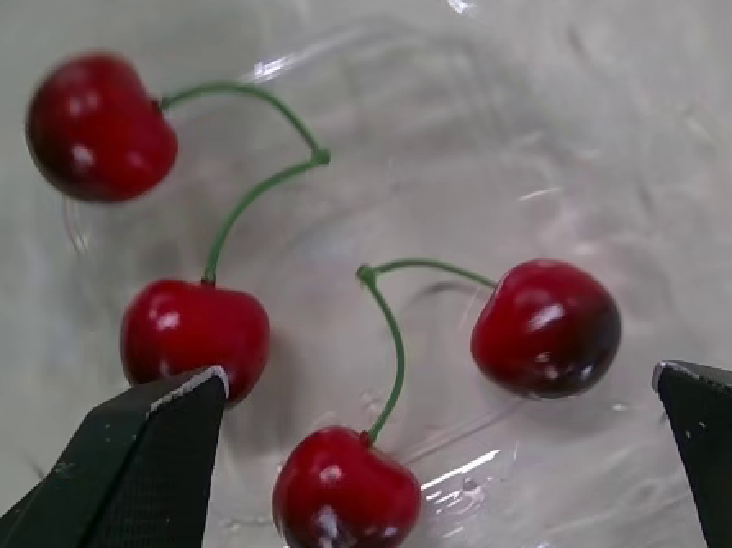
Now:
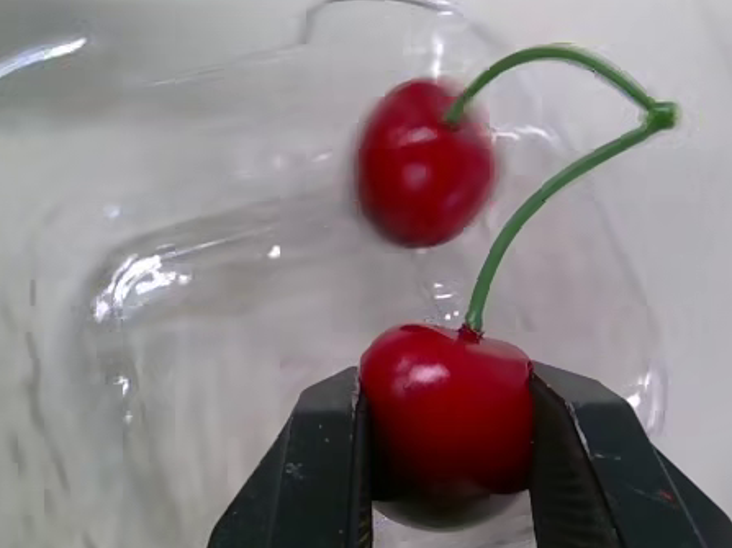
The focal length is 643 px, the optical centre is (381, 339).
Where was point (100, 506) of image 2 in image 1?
hidden
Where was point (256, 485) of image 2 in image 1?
on the gripper
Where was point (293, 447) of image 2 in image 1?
on the gripper
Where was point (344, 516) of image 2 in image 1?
on the gripper
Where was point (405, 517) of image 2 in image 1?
on the gripper
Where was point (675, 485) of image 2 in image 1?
on the gripper
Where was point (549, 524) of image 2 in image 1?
on the gripper
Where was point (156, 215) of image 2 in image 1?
hidden
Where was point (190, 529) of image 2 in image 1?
[224, 530]
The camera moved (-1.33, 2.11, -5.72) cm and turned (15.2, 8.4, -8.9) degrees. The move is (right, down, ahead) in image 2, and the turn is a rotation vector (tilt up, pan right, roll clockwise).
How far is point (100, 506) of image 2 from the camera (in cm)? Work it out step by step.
Same point in image 1: hidden, so can't triangulate
Estimated depth ≈ 19.0 cm
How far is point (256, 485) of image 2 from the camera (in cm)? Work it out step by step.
Same point in image 1: it moves with the camera, so can't triangulate
Estimated depth ≈ 6.9 cm
